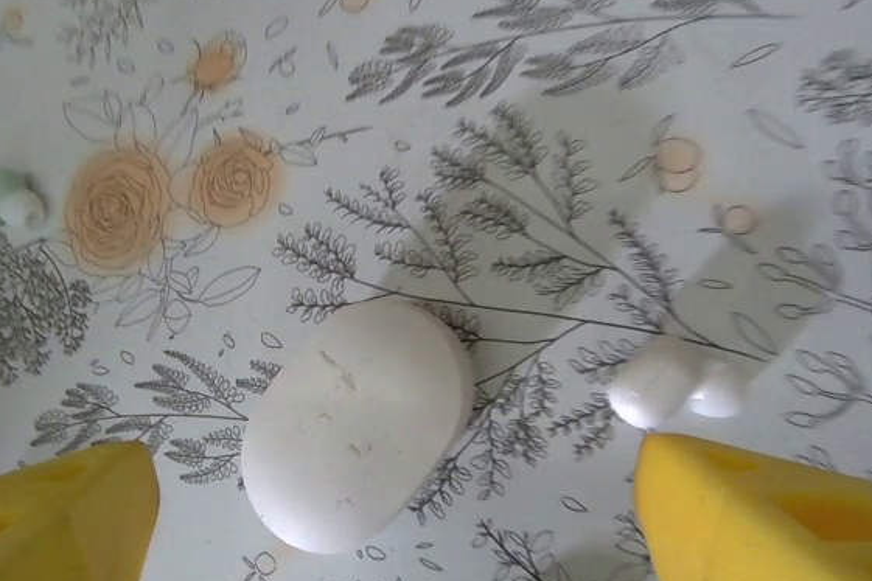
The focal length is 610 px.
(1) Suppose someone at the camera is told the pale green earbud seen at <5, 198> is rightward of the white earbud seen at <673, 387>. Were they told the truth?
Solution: no
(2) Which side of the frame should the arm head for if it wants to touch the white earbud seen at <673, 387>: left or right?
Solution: right
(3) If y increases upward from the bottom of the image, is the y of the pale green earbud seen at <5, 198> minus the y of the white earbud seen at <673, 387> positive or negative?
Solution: positive
